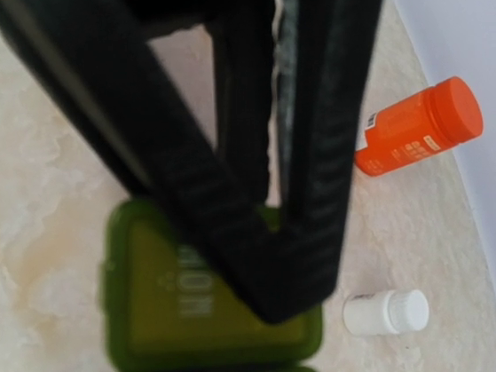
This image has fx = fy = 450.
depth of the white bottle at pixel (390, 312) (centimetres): 29.7
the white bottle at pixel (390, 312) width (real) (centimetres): 3.1
